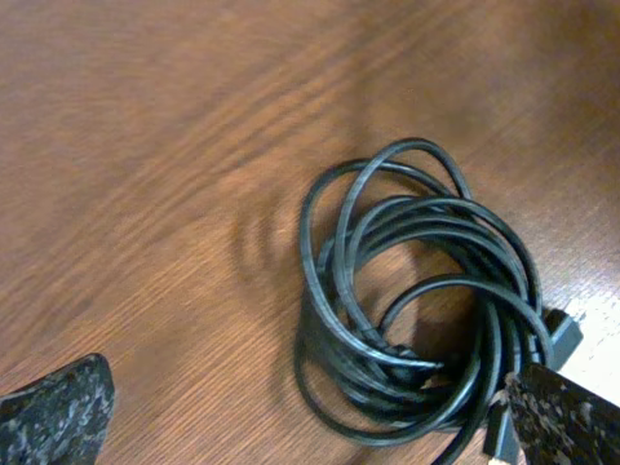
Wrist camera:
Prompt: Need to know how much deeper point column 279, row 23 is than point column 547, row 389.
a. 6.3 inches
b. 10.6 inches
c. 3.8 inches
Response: a.

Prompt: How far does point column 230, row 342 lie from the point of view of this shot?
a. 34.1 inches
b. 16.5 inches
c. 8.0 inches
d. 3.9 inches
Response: c.

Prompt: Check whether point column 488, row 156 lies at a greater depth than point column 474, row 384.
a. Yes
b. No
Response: a.

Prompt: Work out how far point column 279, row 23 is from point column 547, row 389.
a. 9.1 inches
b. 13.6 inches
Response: a.

